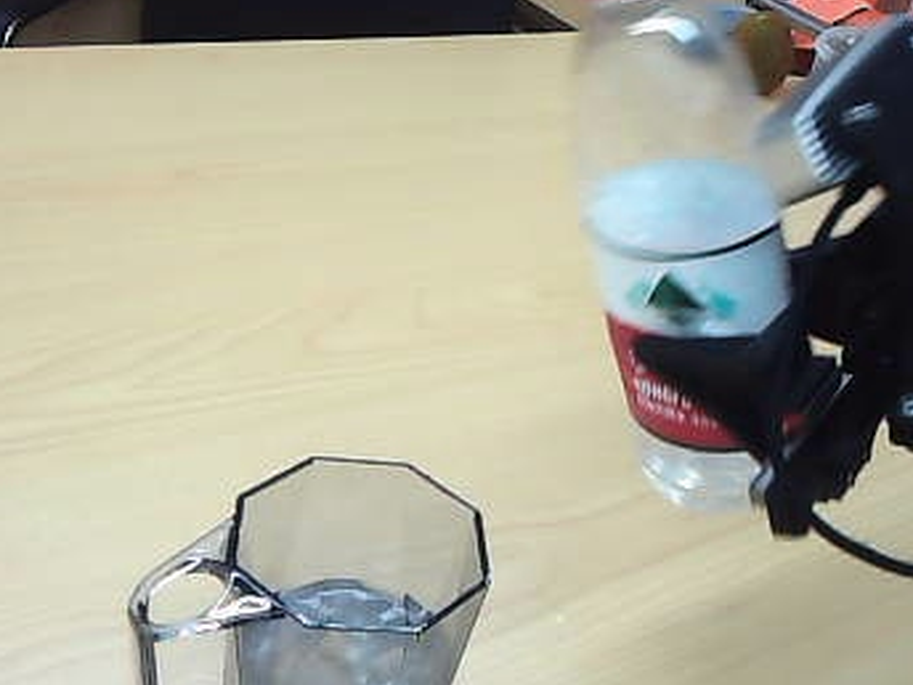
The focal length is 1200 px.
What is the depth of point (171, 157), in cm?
77.2
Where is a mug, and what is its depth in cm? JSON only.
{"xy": [349, 564], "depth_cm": 40.8}
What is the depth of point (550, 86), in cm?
102.0
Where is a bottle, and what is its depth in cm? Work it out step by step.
Location: (680, 205)
Edge pixels: (581, 213), (774, 193)
Size in pixels = √((774 − 581)² + (213 − 193)²) = 194 px
Real size ≈ 6.2 cm
Distance = focal length × real size / size in pixels = 1200 × 6.2 / 194 = 38.4 cm
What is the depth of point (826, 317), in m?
0.41
